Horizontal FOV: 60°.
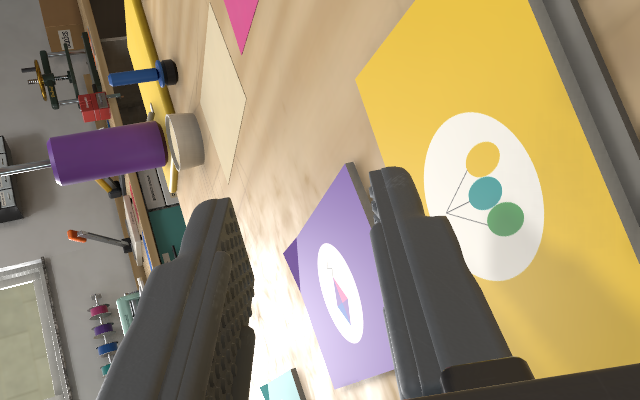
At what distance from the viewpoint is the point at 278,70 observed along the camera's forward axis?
364 millimetres

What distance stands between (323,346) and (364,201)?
0.487 ft

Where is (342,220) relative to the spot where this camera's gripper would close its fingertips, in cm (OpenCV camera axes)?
(1.6, 0.4, 15.6)

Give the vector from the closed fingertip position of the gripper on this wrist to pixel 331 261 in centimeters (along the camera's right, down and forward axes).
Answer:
(1.0, 3.0, 18.5)

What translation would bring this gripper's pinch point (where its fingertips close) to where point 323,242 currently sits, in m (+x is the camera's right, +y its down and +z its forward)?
(0.005, 0.019, 0.191)

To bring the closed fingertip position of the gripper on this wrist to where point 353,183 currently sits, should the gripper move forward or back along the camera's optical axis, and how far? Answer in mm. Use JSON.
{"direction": "forward", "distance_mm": 133}

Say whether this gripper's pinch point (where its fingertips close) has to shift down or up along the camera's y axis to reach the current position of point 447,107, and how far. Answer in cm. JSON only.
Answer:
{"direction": "up", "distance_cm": 4.0}

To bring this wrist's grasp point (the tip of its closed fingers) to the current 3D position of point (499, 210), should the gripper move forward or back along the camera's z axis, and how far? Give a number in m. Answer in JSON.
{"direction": "forward", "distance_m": 0.029}

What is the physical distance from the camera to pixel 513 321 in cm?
18.8

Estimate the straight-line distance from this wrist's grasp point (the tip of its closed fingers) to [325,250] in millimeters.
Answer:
192

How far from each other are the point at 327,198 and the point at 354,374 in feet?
0.373

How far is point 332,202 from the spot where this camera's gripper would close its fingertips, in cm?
16.4

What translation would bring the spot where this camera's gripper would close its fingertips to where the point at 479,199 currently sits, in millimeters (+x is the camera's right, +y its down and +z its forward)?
(58, -8, 37)

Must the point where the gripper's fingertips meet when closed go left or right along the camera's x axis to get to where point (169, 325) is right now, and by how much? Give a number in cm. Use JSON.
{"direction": "left", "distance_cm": 2.5}

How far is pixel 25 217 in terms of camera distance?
8.117 ft

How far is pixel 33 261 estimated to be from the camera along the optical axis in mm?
2420

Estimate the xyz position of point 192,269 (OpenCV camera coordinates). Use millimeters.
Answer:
(-27, 15, 117)

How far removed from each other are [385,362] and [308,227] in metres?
0.104

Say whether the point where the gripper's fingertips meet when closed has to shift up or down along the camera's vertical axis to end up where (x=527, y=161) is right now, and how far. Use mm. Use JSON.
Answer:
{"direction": "up", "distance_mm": 19}

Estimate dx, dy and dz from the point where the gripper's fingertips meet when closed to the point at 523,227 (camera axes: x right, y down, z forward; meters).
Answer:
(0.067, 0.001, 0.020)
